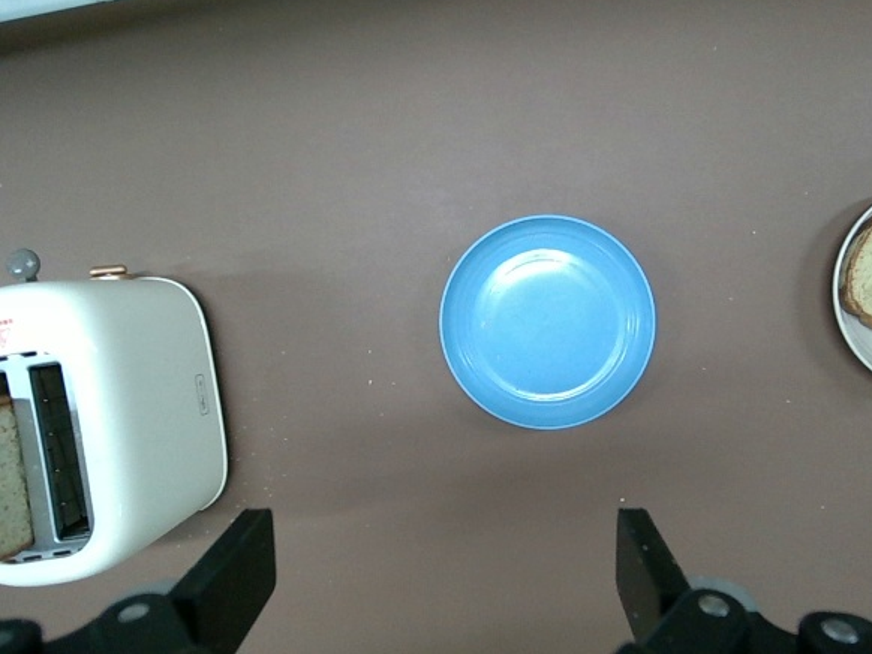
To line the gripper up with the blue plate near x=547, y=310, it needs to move 6.9 cm to the right.
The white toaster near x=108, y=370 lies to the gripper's left.
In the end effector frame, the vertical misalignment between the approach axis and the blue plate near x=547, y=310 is 1.9 cm up.
